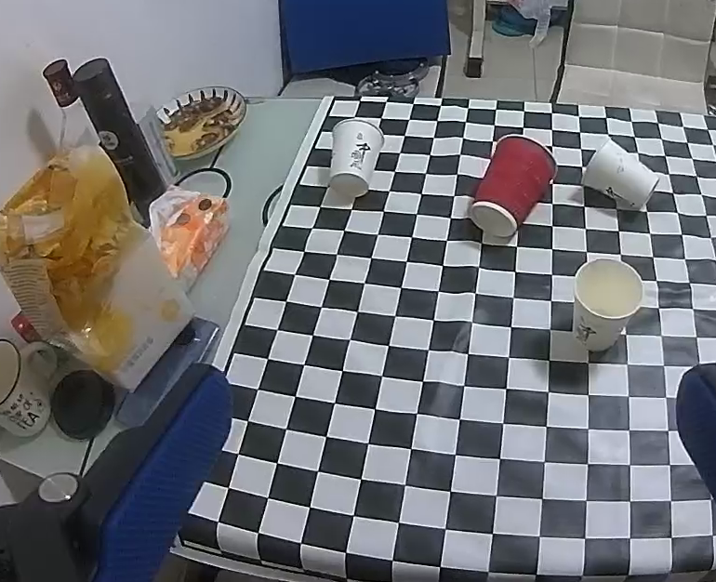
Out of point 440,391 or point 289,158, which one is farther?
point 289,158

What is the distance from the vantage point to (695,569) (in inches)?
16.96

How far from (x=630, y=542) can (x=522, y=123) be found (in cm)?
61.8

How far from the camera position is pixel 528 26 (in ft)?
7.324

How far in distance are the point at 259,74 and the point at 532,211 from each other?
2.928ft

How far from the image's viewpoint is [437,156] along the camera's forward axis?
31.39 inches

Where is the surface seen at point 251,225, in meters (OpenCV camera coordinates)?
(-0.147, -0.086, 0.768)

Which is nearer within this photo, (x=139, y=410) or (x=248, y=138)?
(x=139, y=410)

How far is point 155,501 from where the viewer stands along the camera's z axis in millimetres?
94

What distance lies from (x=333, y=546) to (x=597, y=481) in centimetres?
26.2

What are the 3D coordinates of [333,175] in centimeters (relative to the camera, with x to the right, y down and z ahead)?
(-3.4, -15.1, 73.8)

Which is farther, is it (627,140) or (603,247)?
(627,140)

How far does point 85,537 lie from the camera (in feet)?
0.258

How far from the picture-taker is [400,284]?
2.227 feet

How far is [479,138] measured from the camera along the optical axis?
810 mm

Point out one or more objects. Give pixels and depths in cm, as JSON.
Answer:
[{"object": "white paper cup", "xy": [620, 175], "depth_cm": 65.9}, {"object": "plate", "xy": [202, 122], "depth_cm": 89.7}, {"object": "white mug", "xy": [2, 387], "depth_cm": 57.5}, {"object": "checkered tablecloth", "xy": [448, 456], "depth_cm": 54.8}, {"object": "red paper cup", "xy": [513, 178], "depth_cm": 66.0}, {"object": "dark bottle", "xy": [118, 131], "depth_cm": 64.9}]

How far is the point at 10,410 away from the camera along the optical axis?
55.0cm

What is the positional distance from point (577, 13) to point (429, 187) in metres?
0.888
